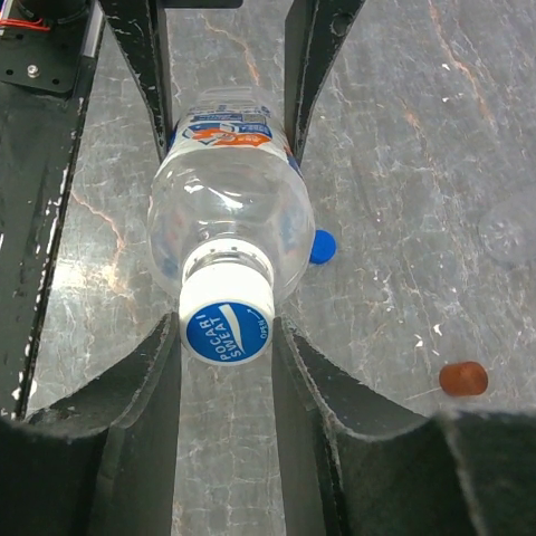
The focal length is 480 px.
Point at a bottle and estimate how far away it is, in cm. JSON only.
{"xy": [230, 218], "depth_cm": 16.4}
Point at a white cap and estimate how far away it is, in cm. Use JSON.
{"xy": [227, 302], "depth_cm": 13.5}
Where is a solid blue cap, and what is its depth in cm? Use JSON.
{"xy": [323, 257], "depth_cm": 43.7}
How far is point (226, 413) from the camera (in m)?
0.390
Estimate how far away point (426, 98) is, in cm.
53.5
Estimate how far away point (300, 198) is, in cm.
18.0
